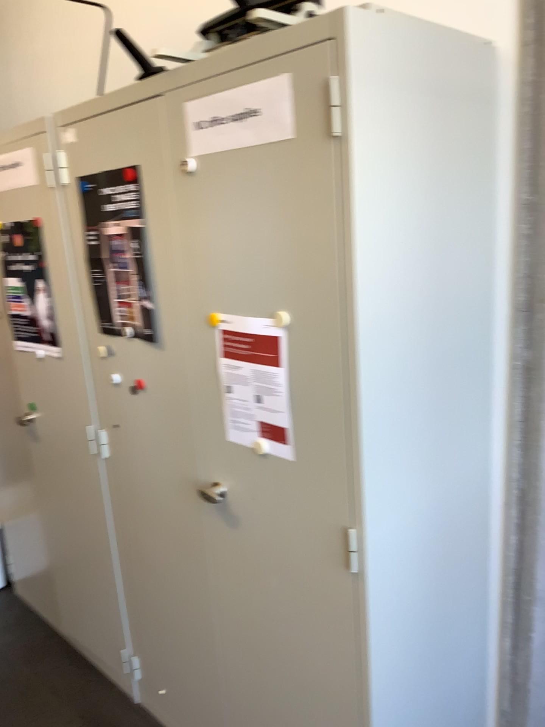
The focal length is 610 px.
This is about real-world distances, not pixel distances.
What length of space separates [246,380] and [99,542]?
1135 millimetres

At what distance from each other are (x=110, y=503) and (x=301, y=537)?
0.90 metres

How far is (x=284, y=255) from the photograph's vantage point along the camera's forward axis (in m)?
1.13

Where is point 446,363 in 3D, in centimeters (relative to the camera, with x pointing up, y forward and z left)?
(-2, 126, -36)

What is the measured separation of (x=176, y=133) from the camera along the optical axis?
52.1 inches

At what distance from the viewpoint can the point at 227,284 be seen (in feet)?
4.15

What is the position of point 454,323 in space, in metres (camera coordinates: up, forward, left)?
(0.07, 1.27, -0.38)

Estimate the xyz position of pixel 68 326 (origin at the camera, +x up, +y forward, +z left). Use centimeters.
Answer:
(9, 189, 63)

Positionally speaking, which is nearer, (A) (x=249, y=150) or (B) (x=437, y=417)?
(A) (x=249, y=150)

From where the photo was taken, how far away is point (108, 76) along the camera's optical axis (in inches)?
92.0

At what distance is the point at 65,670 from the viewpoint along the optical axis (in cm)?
225

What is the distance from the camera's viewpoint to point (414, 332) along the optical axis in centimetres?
116

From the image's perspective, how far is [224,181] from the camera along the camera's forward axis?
1213 millimetres

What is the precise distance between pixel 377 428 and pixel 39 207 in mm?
1315

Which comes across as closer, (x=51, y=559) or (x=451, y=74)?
(x=451, y=74)

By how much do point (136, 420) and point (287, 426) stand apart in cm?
67

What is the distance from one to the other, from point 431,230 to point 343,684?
0.97m

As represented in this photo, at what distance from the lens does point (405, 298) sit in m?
1.14

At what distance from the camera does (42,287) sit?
1.96 meters

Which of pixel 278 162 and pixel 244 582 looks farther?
pixel 244 582

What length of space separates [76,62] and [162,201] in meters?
1.48

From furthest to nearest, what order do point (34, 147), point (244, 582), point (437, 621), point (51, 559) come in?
point (51, 559) → point (34, 147) → point (244, 582) → point (437, 621)

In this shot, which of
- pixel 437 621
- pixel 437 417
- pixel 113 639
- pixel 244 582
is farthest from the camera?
pixel 113 639
